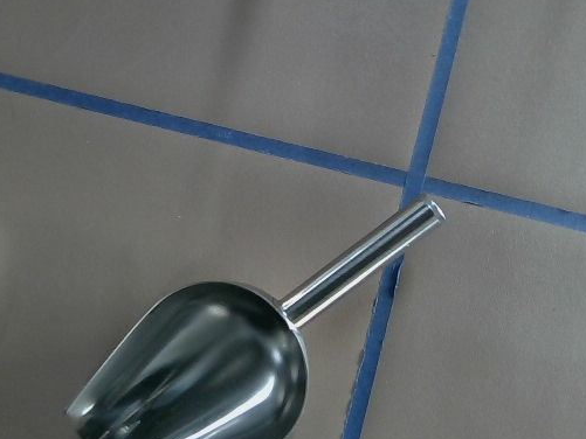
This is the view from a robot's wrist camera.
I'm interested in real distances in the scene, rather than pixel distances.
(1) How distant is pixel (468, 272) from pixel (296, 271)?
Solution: 10.2 centimetres
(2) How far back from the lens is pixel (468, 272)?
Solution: 32.3 centimetres
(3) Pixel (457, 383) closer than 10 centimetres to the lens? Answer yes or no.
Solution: No
